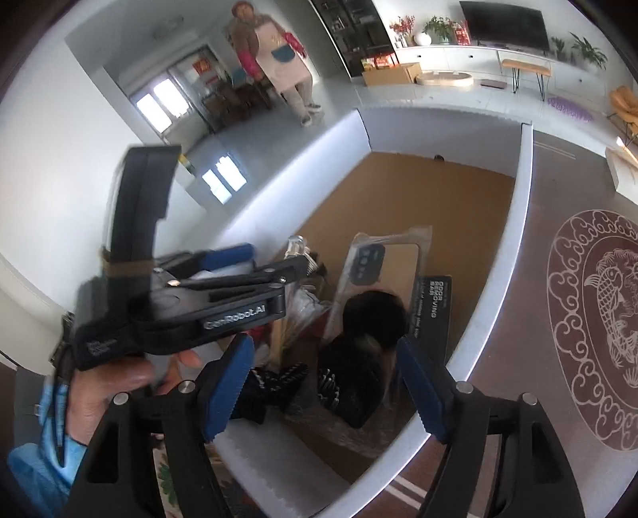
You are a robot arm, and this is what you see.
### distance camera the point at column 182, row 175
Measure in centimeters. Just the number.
247.0

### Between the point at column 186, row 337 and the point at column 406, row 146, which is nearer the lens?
point at column 186, row 337

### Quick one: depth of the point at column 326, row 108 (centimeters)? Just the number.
231.4

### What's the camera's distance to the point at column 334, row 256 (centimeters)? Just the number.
33.7

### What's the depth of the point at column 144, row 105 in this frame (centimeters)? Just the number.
274.0

